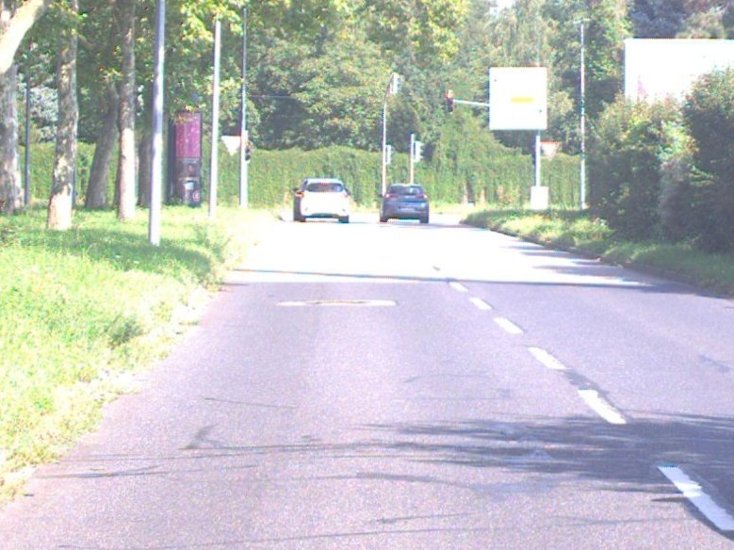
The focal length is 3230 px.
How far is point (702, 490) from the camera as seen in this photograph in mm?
15177

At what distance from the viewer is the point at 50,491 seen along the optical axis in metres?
15.2

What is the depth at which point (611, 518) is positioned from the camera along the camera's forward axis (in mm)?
13928

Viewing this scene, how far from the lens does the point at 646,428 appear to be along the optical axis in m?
18.8

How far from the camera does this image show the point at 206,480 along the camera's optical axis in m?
15.6

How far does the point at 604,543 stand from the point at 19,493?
335 centimetres

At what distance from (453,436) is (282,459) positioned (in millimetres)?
1553

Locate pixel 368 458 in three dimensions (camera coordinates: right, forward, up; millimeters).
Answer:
(12, 16932, -956)

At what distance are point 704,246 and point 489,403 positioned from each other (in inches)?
1235

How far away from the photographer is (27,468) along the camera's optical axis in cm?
1546

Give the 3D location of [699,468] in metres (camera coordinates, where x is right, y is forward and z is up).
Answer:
(1.67, 16.25, -0.97)

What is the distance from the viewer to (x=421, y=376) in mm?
23569

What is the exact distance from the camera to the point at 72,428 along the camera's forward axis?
1843 cm

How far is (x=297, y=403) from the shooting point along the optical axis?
20539 mm

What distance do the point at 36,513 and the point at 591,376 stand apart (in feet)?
32.7

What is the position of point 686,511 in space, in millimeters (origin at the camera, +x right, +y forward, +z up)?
(1412, 14285, -1044)
